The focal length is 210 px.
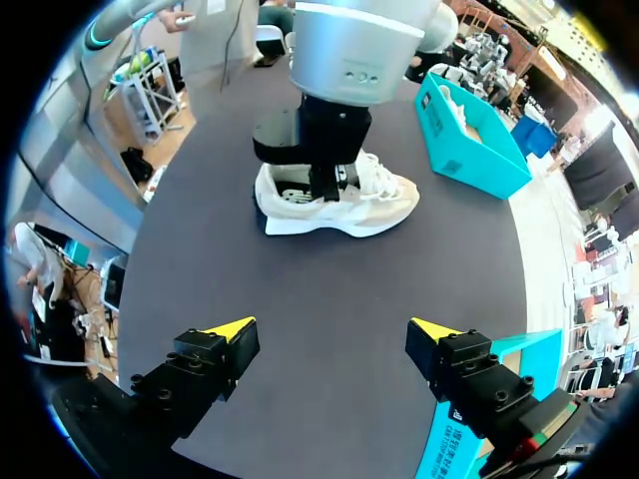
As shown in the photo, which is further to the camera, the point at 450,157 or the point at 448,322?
the point at 450,157

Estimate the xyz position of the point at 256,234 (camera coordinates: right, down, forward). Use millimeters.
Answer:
(-132, -20, 342)

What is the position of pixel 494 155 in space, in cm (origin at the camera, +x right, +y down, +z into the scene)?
(38.0, -21.3, 35.3)

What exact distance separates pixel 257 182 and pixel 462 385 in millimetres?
298

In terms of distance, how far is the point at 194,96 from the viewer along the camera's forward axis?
55.1 centimetres

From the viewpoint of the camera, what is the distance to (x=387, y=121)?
0.510 m

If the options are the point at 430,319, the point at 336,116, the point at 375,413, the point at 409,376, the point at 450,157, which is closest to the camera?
the point at 336,116

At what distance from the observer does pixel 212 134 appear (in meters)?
0.407

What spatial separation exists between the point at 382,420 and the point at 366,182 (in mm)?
403

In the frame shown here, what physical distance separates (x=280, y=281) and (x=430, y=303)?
10.61 inches

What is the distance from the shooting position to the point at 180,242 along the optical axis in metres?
0.312

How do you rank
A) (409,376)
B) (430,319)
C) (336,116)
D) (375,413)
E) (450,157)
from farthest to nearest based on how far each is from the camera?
1. (450,157)
2. (430,319)
3. (409,376)
4. (375,413)
5. (336,116)

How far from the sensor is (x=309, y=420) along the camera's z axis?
24.9cm

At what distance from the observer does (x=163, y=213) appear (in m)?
0.323

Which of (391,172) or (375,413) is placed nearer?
(375,413)

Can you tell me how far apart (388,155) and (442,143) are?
143mm

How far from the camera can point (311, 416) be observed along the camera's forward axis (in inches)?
9.95

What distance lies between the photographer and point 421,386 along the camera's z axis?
0.956 ft

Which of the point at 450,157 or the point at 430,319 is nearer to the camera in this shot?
the point at 430,319

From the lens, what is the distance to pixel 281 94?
1.618ft

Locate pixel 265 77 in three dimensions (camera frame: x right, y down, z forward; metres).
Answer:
(-0.238, -0.585, 0.527)

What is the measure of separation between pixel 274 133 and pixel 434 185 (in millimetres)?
404

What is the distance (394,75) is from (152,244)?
1.502 feet
